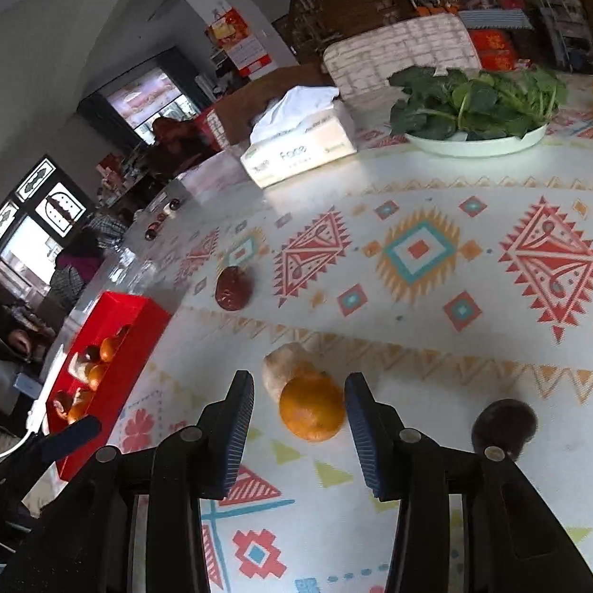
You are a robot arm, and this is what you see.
Query: If the arm carries something sideways from the white chunk located at (284, 366) to the dark round fruit located at (504, 425), which direction does it move across the picture, right or left?
Result: right
Query: Would the NumPy slice img[:, :img.shape[1] // 2] include the dark round fruit located at (504, 425)?
Result: no
